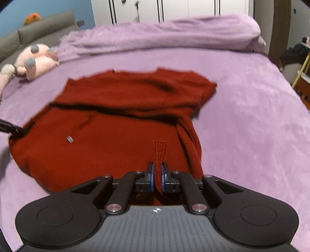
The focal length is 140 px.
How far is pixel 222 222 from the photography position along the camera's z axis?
0.150ft

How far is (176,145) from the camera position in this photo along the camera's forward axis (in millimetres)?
218

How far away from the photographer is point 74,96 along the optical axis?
32.7 centimetres

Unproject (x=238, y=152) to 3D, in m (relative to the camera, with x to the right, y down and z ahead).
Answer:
(0.125, 0.029, 0.197)

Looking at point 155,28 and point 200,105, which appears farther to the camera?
point 155,28

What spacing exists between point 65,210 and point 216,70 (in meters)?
0.49

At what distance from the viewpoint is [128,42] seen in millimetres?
640

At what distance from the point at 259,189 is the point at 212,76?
0.34 m

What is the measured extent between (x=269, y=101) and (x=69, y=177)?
17.38 inches

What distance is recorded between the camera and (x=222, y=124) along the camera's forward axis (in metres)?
0.24

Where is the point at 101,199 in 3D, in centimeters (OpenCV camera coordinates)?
(-3.0, 3.5, 6.8)

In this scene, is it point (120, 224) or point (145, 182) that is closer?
point (120, 224)

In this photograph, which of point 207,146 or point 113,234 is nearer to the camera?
point 113,234

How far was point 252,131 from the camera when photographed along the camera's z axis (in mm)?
223

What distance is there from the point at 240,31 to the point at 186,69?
1.629 feet

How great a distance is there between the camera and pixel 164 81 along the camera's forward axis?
0.32m

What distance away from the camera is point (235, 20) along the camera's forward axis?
0.55 m

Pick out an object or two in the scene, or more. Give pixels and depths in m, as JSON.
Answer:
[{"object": "rust-red knitted sweater", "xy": [116, 136], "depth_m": 0.241}]
